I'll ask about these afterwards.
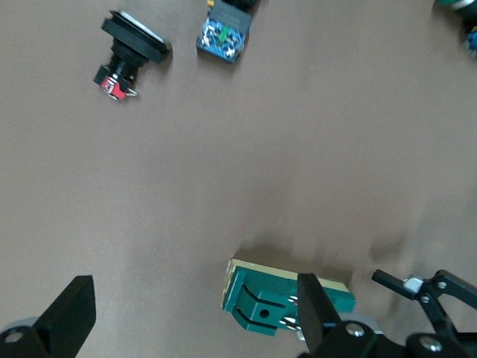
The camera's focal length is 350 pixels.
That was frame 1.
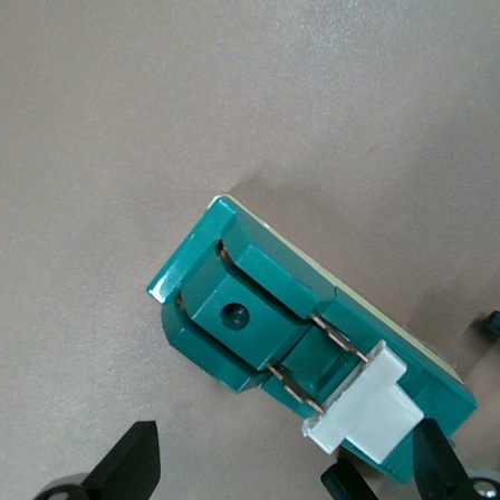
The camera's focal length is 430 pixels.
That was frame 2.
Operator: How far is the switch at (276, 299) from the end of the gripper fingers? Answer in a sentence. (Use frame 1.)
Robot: I estimate 6.2 inches.
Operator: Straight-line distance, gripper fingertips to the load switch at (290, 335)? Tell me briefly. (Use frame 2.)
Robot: Around 2.1 inches, I'd say.
